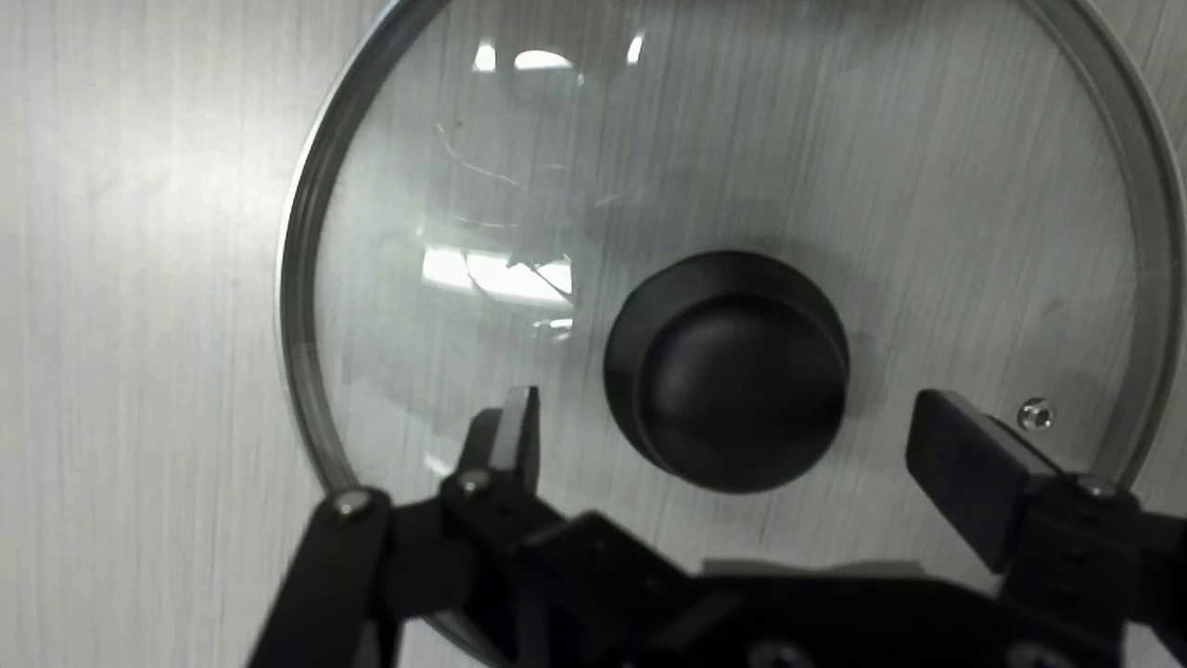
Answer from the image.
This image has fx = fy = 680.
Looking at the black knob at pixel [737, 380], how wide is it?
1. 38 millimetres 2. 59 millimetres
2

